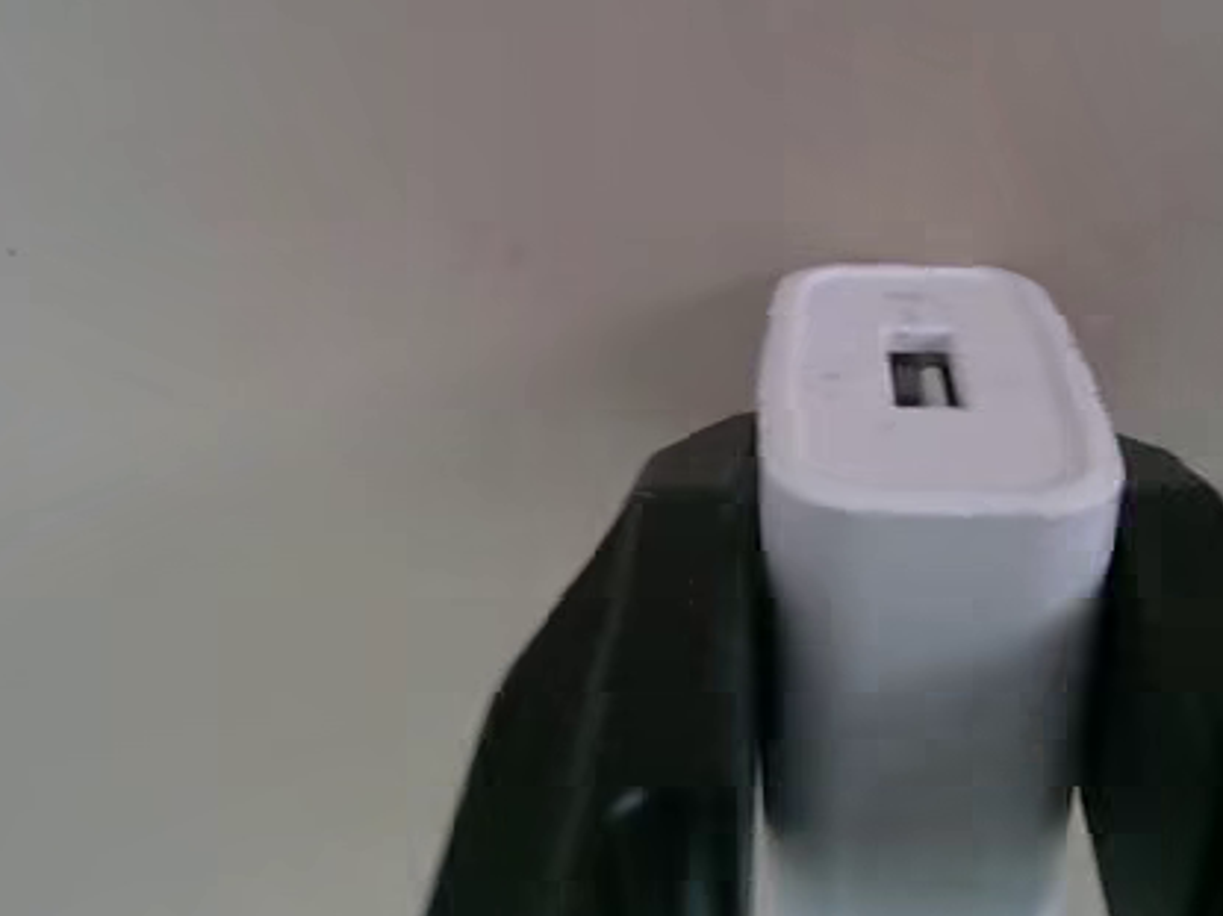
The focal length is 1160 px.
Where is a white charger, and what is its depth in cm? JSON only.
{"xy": [923, 537], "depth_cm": 7.2}
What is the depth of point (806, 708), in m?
0.079
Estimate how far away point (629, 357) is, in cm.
11.2
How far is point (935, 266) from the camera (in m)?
0.104
